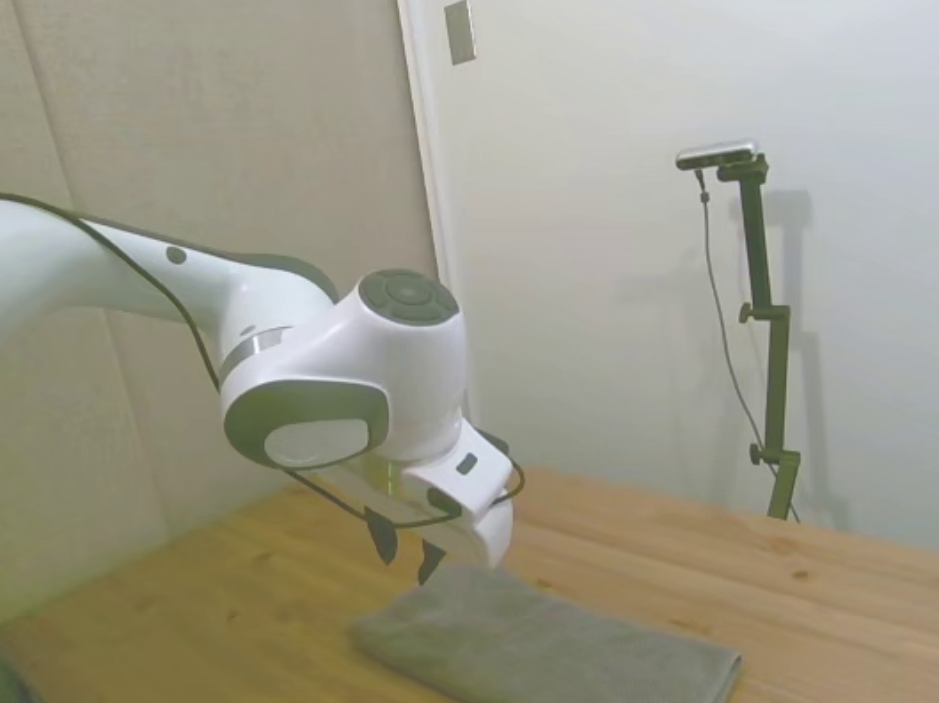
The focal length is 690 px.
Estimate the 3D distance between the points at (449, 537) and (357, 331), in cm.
23.0
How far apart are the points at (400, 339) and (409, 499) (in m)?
0.20
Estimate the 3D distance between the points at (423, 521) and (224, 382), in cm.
22.0
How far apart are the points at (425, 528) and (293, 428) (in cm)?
20.3
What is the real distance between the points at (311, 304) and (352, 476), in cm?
18.5
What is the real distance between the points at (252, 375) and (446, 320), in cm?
13.3
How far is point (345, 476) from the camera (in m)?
0.64
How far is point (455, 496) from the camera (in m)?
0.54
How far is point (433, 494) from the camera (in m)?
0.55
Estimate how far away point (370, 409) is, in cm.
47.2
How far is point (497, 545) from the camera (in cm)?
58.6
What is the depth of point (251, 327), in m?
0.49
